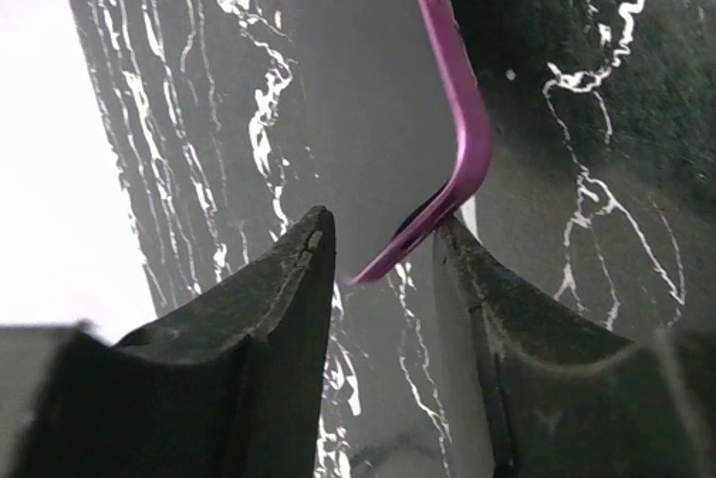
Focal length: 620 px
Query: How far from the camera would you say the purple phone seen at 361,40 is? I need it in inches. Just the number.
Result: 7.4
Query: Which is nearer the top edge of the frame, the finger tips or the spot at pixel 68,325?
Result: the finger tips
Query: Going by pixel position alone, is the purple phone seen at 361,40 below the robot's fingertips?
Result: no
